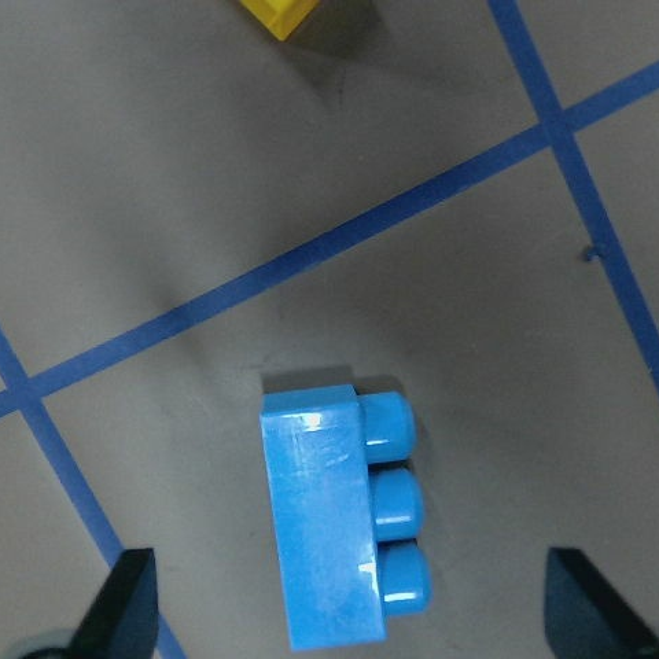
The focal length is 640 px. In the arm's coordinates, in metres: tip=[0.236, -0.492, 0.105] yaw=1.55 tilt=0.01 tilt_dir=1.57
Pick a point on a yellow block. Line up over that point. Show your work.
Yellow block: pixel (282, 24)
Going straight down, the gripper lands at: (338, 468)
Gap right in the picture ~ -0.017 m
Gap up in the picture ~ 0.159 m
Picture right, in the arm's axes = (cos(yaw), sin(yaw)) = (cos(1.55), sin(1.55)) = (0.021, 1.000)
Picture up, in the arm's axes = (-sin(yaw), cos(yaw)) = (-1.000, 0.021)
Move = gap right * picture right + gap up * picture up = -0.017 * (0.021, 1.000) + 0.159 * (-1.000, 0.021) = (-0.159, -0.014) m
Target = tip + move = (0.236, -0.492) + (-0.159, -0.014) = (0.077, -0.506) m
Length of the move = sqrt((-0.159)**2 + (-0.014)**2) = 0.160 m
Lined up already (within 0.02 m)? 0.160 >= 0.02, so no
